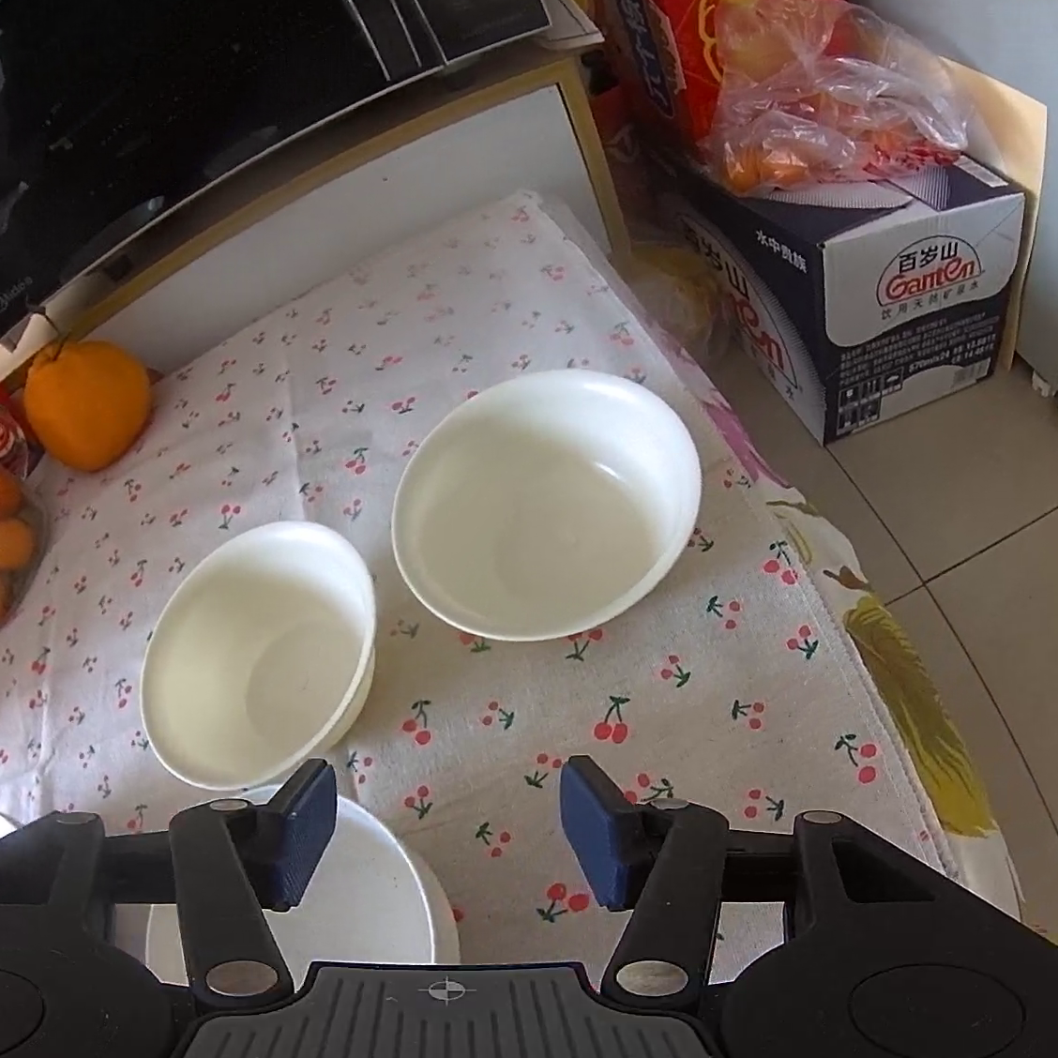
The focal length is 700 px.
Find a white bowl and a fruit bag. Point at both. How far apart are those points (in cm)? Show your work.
White bowl: pixel (552, 497), depth ≈ 28.9 cm
Fruit bag: pixel (829, 91), depth ≈ 38.4 cm
Offset across the image ≈ 44.8 cm
Depth offset = 38.4 - 28.9 = 9.5 cm
Distance = √(offset across the image² + depth offset²) = √(44.8² + 9.5²) = 45.8 cm
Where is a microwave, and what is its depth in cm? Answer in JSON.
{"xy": [42, 108], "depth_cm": 29.9}
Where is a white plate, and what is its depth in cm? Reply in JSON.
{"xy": [376, 903], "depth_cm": 23.9}
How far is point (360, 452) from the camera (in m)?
0.37
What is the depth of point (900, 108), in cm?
35.8
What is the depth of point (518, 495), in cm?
29.0
